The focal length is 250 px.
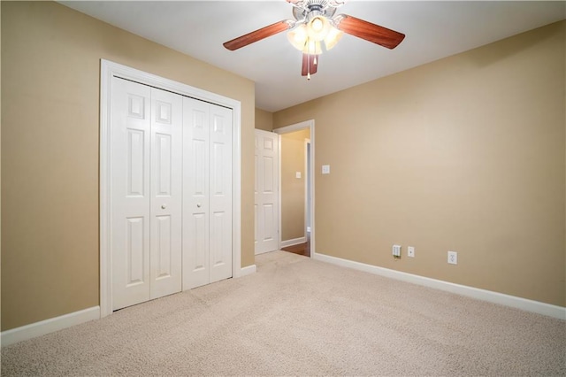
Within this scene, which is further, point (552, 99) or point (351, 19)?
point (552, 99)

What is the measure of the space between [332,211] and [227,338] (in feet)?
7.75

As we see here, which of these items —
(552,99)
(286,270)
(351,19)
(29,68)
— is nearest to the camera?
(351,19)

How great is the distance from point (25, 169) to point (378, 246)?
11.4ft

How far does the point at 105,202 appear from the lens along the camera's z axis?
2129 millimetres

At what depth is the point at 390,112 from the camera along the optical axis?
10.3ft

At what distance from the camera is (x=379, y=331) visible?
6.26 feet

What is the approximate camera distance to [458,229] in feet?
8.66

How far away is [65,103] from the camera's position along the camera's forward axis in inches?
77.3

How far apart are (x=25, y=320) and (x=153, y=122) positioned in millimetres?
1791

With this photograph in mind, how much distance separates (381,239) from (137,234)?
9.00ft

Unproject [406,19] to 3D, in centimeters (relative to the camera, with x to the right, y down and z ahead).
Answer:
(101, -139, 209)

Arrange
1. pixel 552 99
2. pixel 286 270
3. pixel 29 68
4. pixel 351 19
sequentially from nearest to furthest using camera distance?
pixel 351 19 → pixel 29 68 → pixel 552 99 → pixel 286 270

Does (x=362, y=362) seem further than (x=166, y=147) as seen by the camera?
No

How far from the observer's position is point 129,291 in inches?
89.7

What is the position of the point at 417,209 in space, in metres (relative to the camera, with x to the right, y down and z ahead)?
(1.56, 0.24, 2.94)

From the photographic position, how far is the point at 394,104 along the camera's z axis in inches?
123

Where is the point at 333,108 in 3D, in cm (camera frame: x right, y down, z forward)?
(75, -118, 375)

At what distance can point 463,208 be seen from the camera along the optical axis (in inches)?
103

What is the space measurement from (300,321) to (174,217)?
156 cm

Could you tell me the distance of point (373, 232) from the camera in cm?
330

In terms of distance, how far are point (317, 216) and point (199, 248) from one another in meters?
1.87

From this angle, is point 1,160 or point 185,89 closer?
point 1,160
